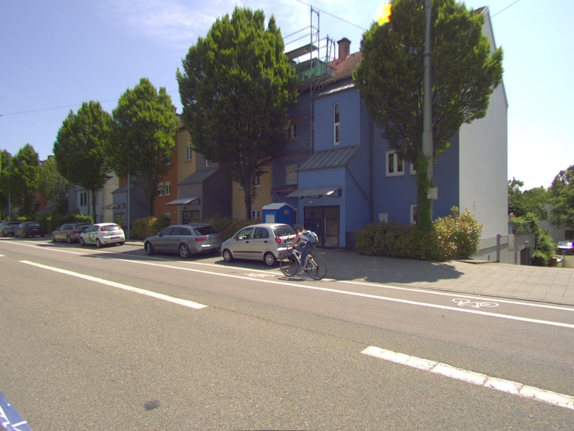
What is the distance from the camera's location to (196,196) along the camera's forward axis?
24.7 meters

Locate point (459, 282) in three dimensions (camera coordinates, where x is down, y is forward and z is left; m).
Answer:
(1.72, 9.58, -4.52)

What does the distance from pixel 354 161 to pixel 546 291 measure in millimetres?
10547

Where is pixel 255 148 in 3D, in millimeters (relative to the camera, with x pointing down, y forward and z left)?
(-3477, 19138, 1694)

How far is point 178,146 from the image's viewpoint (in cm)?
3075

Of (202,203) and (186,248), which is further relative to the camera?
(202,203)

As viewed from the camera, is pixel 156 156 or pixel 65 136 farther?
pixel 65 136

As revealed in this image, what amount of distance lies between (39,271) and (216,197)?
600 inches

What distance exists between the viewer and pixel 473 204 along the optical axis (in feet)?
59.1

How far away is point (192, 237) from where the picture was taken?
15.8 m

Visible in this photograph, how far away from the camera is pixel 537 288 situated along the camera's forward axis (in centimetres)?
886

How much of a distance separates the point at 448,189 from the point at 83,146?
103ft

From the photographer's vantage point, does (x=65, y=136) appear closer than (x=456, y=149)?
No

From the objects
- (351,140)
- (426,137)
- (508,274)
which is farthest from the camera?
(351,140)

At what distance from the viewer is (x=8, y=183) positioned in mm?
44105

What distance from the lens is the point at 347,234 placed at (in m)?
16.9

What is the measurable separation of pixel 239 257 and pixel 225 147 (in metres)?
7.24

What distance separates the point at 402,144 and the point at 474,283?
982cm

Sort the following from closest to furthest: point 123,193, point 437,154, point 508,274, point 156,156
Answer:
point 508,274 < point 437,154 < point 156,156 < point 123,193

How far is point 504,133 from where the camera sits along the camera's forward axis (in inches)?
965

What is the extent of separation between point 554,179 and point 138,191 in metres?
83.7

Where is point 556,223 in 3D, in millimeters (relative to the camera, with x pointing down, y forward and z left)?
(1157, 54246, -39723)

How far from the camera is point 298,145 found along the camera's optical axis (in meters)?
22.1
